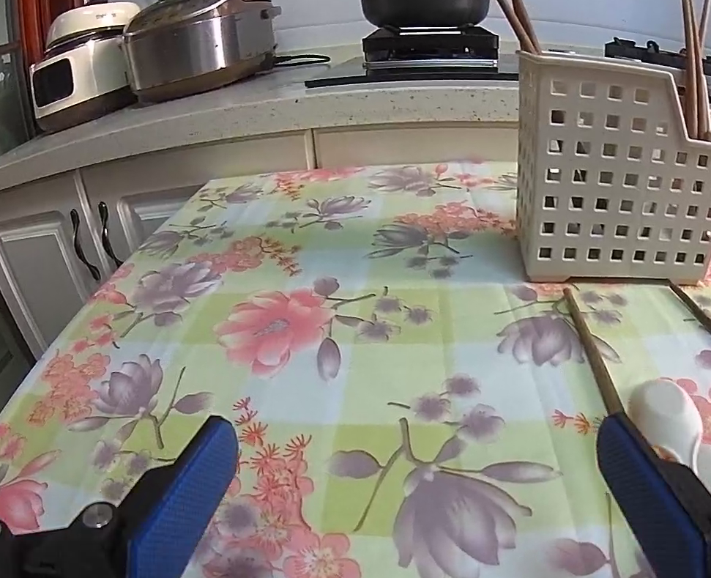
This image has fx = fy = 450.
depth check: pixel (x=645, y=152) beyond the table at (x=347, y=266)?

No.

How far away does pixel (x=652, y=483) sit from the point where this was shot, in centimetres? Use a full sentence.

Pixel (x=652, y=483) sits 7.3 cm from the camera.

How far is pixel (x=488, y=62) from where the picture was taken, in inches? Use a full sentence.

The depth of pixel (x=488, y=62) is 24.5 in.

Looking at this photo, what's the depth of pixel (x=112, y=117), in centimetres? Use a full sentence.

From the lens, pixel (x=112, y=117) is about 71.4 cm away.

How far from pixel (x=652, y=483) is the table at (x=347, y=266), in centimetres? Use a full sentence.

The straight-line distance between the table at (x=347, y=266) and pixel (x=652, y=483) is 27.8 cm.

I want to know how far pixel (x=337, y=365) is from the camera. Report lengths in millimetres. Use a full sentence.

The estimated depth of pixel (x=337, y=365) from the camera is 246 mm.

